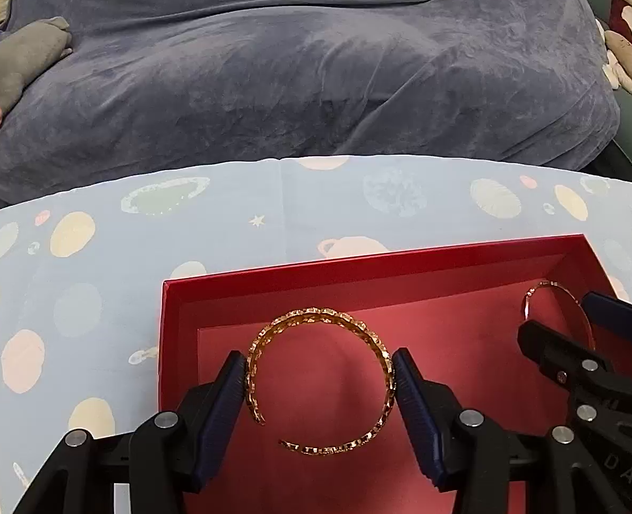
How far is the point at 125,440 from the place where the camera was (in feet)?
0.217

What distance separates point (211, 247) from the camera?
0.658 feet

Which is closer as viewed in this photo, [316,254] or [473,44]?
[316,254]

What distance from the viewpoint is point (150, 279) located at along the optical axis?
0.185 metres

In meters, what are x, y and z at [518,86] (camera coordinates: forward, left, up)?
(0.599, -0.486, 0.416)

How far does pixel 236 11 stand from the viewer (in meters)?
0.697

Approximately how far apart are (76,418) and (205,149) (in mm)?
578

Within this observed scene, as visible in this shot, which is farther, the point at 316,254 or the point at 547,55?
the point at 547,55

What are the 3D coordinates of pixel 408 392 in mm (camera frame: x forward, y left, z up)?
(93, -29, -42)

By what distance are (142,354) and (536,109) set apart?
91.0cm

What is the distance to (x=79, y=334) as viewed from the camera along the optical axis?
160mm

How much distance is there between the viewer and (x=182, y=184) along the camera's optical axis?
234 millimetres

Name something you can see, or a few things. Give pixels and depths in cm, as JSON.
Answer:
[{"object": "red box", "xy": [369, 265], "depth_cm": 14.4}, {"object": "open cuff", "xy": [322, 382], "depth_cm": 15.3}]

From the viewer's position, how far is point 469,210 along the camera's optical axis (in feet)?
0.750

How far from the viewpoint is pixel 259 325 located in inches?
6.60

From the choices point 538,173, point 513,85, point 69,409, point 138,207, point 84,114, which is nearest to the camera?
point 69,409

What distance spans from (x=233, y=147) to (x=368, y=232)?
0.505m

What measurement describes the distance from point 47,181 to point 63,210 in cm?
54.8
